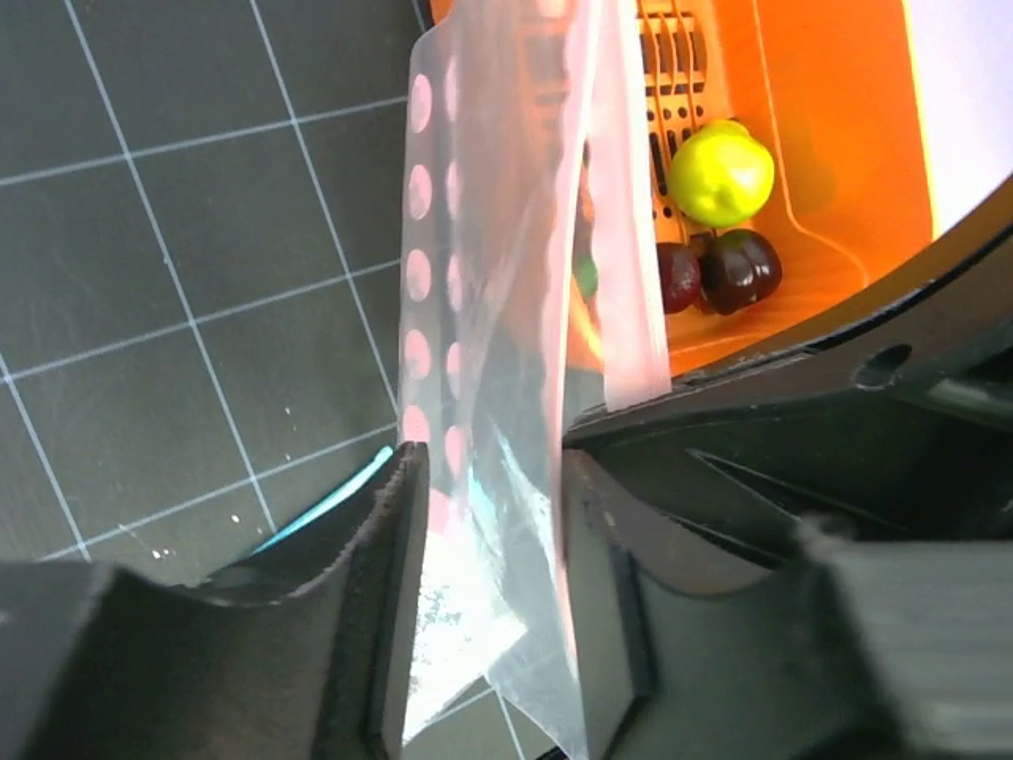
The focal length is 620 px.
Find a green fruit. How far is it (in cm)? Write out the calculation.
Location: (722, 170)
Opposite edges: (686, 141), (755, 211)
Size in the image = √((755 - 686)² + (211 - 141)²) = 98 px
Actual size ≈ 7.1 cm
Distance from the camera = focal length · actual size / size in the image = 620 · 7.1 / 98 = 44.9 cm
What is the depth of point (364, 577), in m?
0.081
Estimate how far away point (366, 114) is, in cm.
43.0
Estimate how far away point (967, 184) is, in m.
0.628
